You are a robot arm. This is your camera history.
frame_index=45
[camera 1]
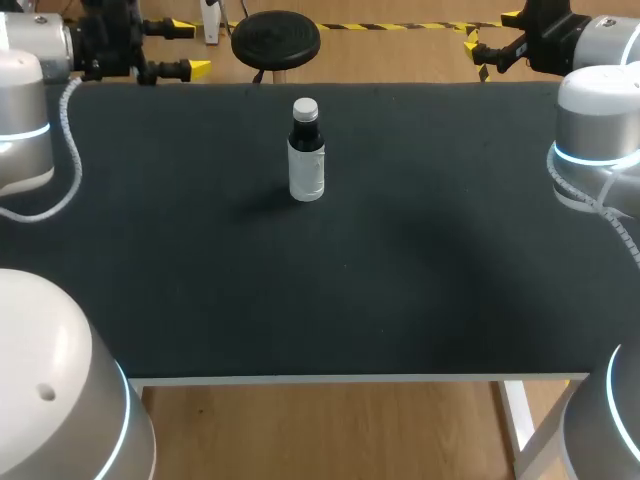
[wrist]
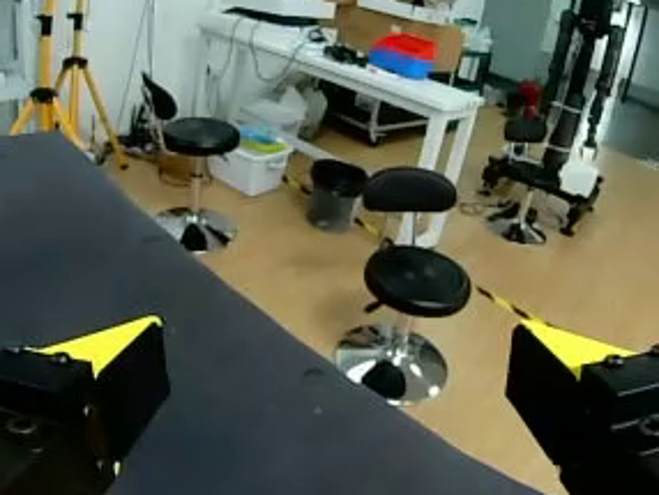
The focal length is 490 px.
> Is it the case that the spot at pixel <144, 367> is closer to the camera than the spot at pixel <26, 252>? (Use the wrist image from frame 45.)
Yes.
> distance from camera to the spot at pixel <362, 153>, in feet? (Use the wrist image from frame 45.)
10.7
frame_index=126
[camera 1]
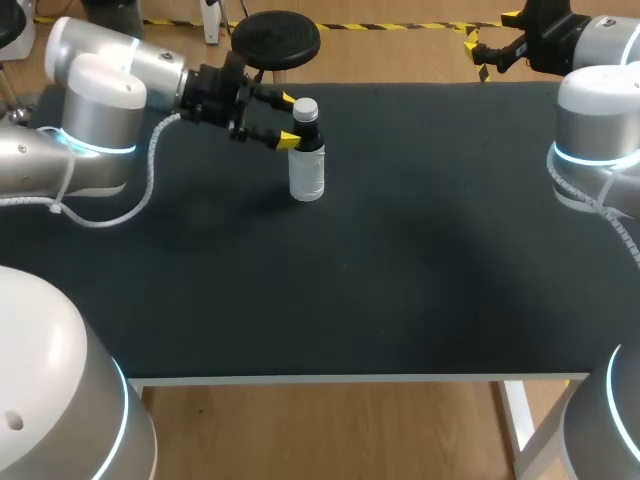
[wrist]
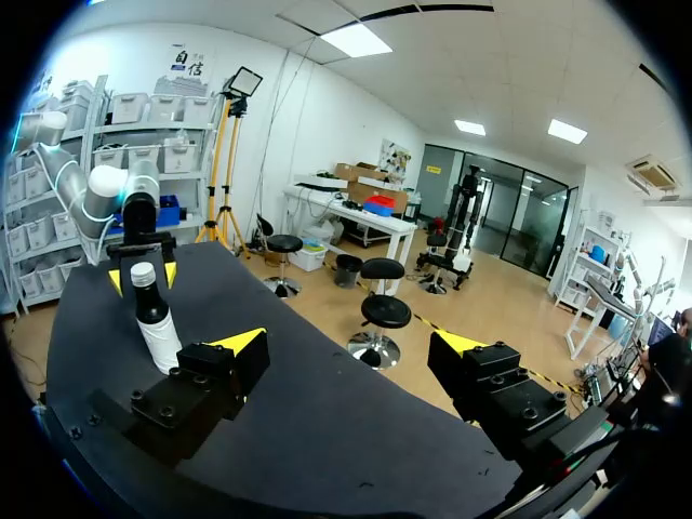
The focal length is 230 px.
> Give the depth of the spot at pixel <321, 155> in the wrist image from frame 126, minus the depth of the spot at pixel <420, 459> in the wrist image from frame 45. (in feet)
8.7
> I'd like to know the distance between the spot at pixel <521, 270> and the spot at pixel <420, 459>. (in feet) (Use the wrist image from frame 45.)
6.9
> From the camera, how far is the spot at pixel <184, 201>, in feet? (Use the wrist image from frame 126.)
5.9
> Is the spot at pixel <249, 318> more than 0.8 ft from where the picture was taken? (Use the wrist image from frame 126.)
Yes.
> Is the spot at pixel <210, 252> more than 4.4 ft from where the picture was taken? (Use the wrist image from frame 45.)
Yes.
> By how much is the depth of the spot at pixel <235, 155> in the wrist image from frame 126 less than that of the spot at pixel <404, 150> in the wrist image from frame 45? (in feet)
4.5
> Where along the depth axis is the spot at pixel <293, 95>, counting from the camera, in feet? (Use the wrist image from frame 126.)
7.4
